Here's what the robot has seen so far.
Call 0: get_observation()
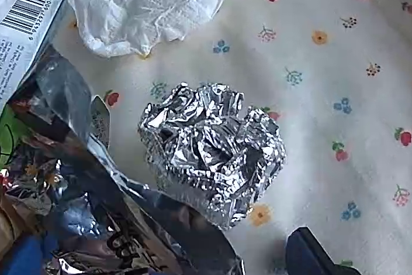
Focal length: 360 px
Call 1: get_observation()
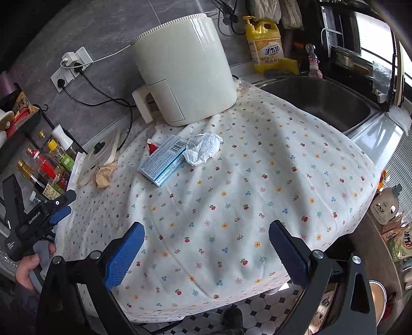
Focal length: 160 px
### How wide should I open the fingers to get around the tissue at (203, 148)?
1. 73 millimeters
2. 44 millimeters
1

